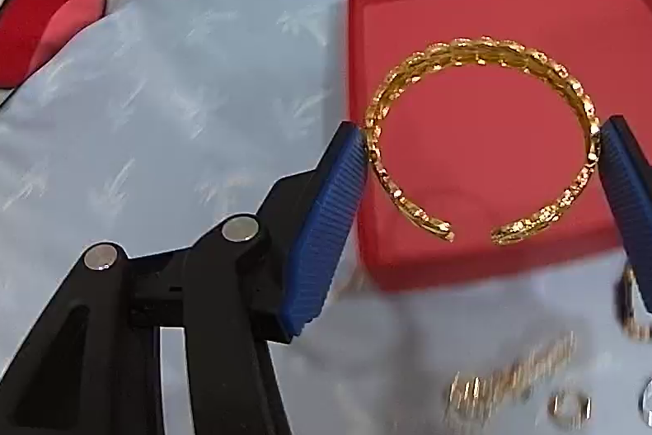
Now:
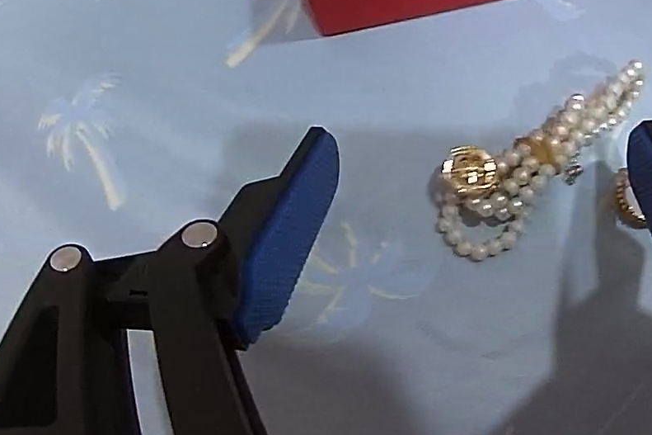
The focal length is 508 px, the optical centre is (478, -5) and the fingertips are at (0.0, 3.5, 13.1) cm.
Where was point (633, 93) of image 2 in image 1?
[570, 351]
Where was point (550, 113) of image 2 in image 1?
[516, 357]
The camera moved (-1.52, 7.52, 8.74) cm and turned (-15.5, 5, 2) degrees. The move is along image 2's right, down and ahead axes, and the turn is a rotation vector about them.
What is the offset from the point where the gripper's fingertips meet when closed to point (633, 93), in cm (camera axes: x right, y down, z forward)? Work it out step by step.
Match in image 1: (570, 351)
Lens distortion: too large to triangulate
Depth by eye ≈ 13.7 cm
Right of the camera ≈ 4.4 cm
Down from the camera ≈ 2.8 cm
From the fingertips = (right, down, depth) − fingertips = (4.4, 2.8, 13.7) − (0.0, 3.5, 13.1) = (4.4, -0.7, 0.6) cm
Between the fingers? maybe
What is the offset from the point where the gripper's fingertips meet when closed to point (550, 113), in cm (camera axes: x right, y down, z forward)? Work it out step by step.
Match in image 1: (516, 357)
Lens distortion: too large to triangulate
Depth by eye ≈ 14.1 cm
Right of the camera = (x − centre x) × depth / focal length = (550 − 478) × 14.1 / 508 = 2.0 cm
Down from the camera = (y − centre y) × depth / focal length = (113 − (-5)) × 14.1 / 508 = 3.3 cm
From the fingertips = (right, down, depth) − fingertips = (2.0, 3.3, 14.1) − (0.0, 3.5, 13.1) = (2.0, -0.2, 1.0) cm
Between the fingers? maybe
